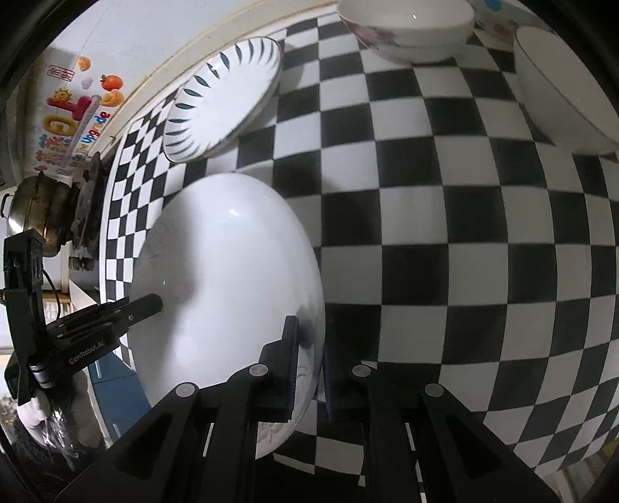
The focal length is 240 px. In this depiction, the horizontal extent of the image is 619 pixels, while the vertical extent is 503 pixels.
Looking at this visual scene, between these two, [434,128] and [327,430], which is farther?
[327,430]

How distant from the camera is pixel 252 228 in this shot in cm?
16.1

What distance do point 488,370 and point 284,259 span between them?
0.515 ft

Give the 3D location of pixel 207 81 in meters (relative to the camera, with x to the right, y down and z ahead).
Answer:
(-0.137, -0.250, 0.235)

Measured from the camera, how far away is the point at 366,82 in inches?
6.17

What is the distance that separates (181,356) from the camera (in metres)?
0.188

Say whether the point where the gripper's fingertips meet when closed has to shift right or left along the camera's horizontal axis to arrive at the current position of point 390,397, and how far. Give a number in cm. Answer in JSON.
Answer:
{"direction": "right", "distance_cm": 2.5}

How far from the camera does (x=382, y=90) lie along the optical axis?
151 millimetres

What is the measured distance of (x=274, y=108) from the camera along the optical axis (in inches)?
7.66

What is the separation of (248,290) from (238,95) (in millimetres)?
225

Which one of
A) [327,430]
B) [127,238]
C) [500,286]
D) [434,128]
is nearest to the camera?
[500,286]

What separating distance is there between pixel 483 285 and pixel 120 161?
60.1 cm

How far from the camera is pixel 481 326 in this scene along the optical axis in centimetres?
11.8

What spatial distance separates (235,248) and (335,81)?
0.173 m

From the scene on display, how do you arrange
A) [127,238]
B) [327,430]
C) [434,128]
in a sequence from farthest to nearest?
[127,238]
[327,430]
[434,128]

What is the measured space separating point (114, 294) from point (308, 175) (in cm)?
41.8

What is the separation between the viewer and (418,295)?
138 mm

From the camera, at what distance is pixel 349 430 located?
0.150m

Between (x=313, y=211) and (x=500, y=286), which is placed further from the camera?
(x=313, y=211)

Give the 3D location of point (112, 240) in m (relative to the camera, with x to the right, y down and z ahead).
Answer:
(-0.376, -0.043, 0.344)

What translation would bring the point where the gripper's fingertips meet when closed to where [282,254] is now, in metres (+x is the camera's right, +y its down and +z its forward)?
(-0.016, -0.041, 0.015)

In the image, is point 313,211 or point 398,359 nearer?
point 398,359

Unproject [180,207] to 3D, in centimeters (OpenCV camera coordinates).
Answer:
(-10.9, -4.7, 18.0)

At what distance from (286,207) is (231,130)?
0.118m

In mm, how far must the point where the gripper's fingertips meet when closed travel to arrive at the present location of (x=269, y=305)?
36

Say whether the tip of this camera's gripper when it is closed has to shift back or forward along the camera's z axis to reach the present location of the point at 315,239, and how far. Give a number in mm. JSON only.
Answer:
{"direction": "forward", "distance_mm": 41}

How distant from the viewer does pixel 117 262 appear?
1.086 ft
